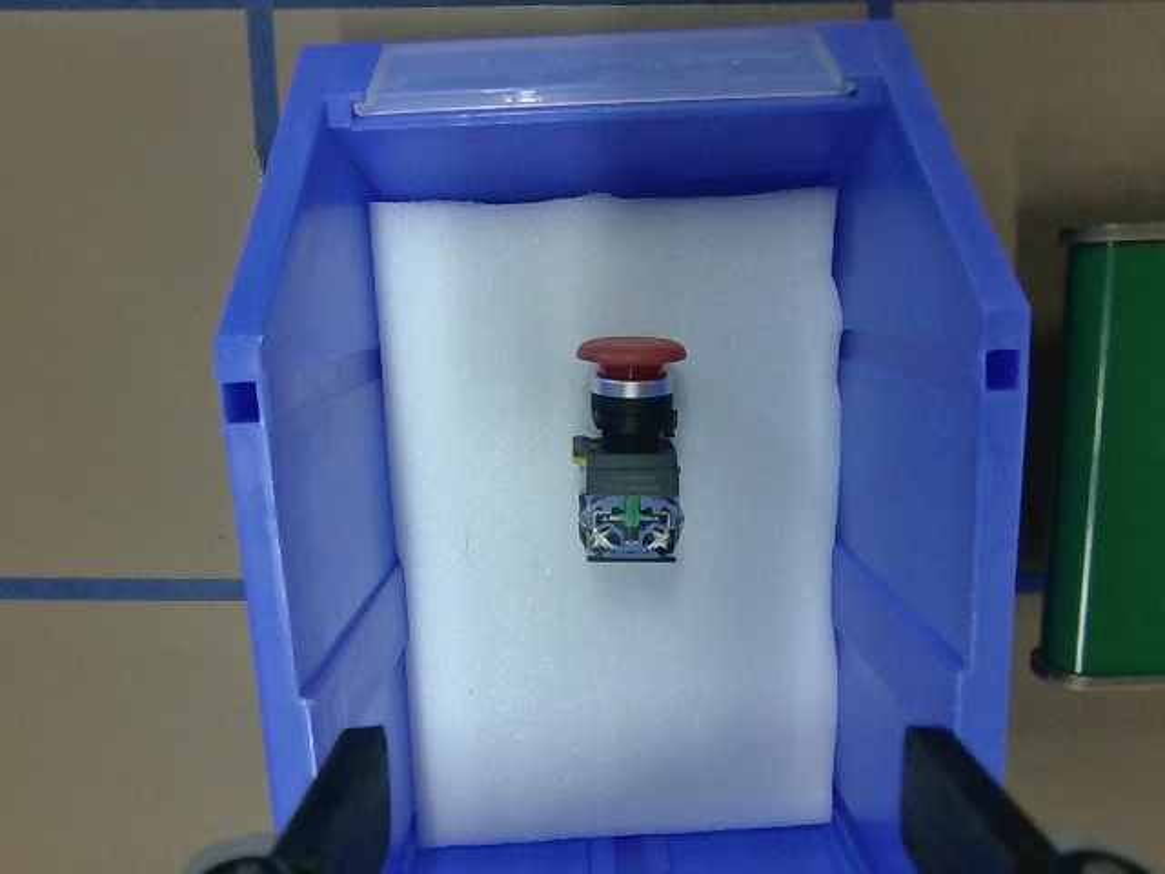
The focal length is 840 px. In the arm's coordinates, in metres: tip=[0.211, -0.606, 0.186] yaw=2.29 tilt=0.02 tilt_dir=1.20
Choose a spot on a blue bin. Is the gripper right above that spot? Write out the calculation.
Blue bin: pixel (932, 372)
Spot straight below the gripper: (621, 549)
Offset right in the image ≈ 0.087 m
Offset up in the image ≈ 0.063 m
Image right, in the arm's axes = (cos(yaw), sin(yaw)) = (cos(2.29), sin(2.29)) = (-0.659, 0.752)
Image up, in the arm's axes = (-sin(yaw), cos(yaw)) = (-0.752, -0.659)
Move = offset right × image right + offset up × image up = 0.087 × (-0.659, 0.752) + 0.063 × (-0.752, -0.659) = (-0.105, 0.024) m
New position = tip + move = (0.211, -0.606) + (-0.105, 0.024) = (0.106, -0.582) m
Length of the move = √((-0.105)² + 0.024²) = 0.108 m
Lined up (within 0.02 m)? 0.108 ≥ 0.02, so no
